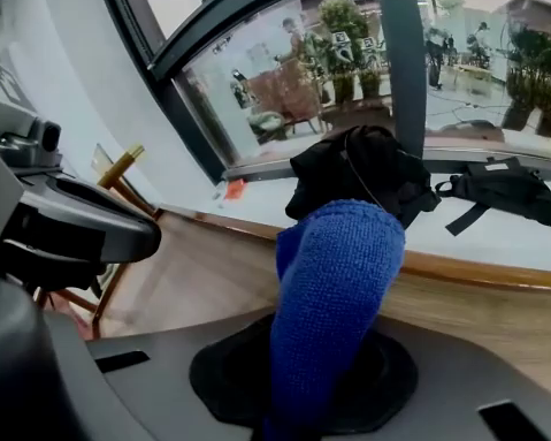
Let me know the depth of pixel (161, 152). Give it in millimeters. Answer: 706 mm
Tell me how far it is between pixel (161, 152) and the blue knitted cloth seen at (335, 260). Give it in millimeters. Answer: 899 mm
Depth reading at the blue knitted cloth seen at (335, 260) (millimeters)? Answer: 57 mm
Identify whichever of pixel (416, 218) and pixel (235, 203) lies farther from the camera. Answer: Pixel (235, 203)
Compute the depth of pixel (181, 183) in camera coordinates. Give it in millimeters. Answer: 804 mm
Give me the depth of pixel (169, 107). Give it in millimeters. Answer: 679 mm
